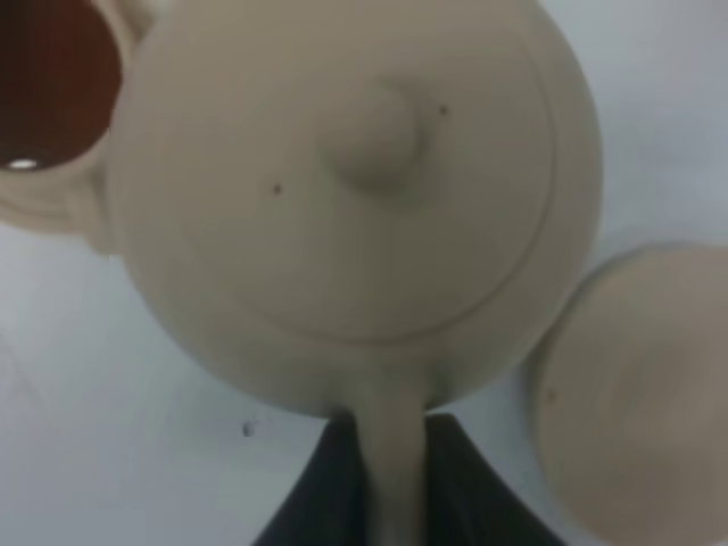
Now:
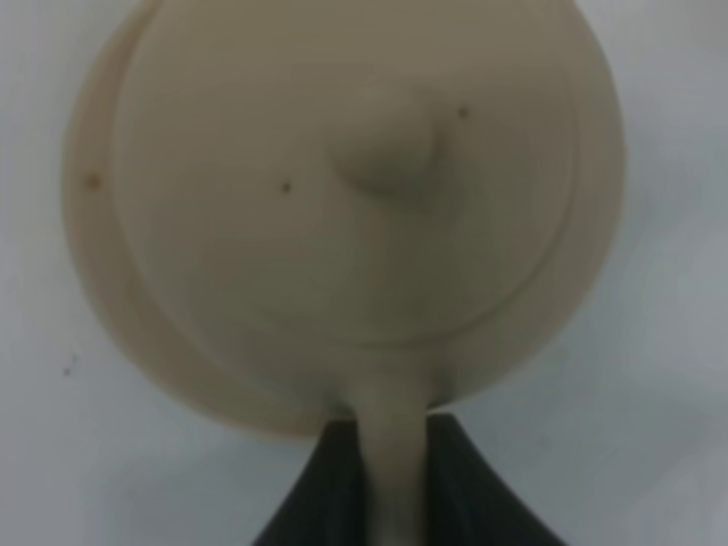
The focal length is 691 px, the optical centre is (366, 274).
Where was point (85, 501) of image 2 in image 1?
out of view
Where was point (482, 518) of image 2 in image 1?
on the gripper
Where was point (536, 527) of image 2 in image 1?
on the gripper
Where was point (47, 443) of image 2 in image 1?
out of view
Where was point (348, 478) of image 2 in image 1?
on the gripper
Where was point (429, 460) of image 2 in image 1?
on the gripper
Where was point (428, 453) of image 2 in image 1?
on the gripper
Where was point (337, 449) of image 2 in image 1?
on the gripper
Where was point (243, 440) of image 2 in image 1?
out of view
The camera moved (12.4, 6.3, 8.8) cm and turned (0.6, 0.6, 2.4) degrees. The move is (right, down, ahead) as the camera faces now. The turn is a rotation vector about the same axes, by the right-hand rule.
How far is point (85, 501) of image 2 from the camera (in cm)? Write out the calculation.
Match in image 1: out of view, so can't triangulate
Estimated depth ~ 15.8 cm
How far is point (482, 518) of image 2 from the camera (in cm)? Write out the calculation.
Match in image 1: it moves with the camera, so can't triangulate
Estimated depth ~ 8.4 cm
